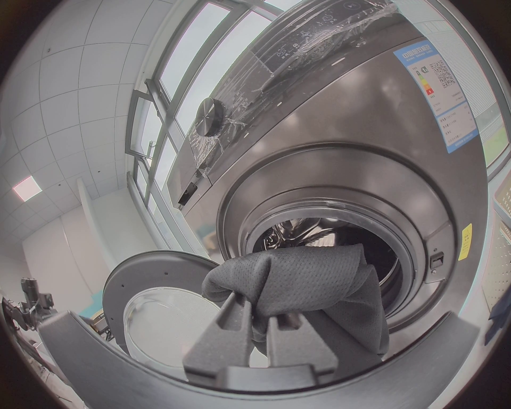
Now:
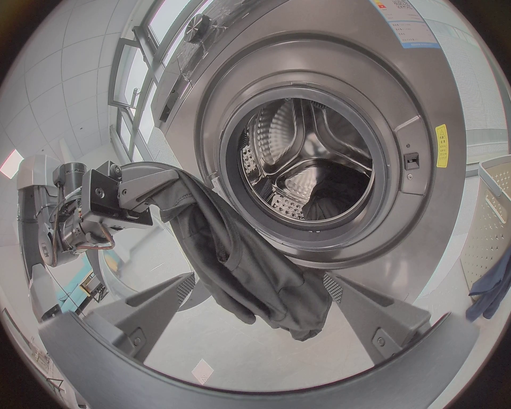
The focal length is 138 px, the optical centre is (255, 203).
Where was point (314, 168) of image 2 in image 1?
[334, 234]
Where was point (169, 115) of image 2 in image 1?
[188, 201]
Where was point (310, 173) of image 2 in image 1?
[330, 238]
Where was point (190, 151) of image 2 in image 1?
[212, 238]
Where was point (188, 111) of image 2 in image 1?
[209, 206]
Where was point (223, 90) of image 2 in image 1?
[246, 195]
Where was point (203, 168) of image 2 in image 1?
[227, 255]
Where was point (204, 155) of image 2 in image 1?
[227, 245]
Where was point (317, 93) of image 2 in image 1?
[351, 215]
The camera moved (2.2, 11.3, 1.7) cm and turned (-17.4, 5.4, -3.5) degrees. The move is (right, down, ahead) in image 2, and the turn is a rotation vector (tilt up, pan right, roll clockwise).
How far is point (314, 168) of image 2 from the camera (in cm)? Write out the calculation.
Match in image 1: (334, 234)
Lens distortion: too large to triangulate
Estimated depth: about 48.3 cm
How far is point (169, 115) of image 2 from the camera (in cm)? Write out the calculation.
Match in image 1: (188, 201)
Lens distortion: too large to triangulate
Estimated depth: about 28.0 cm
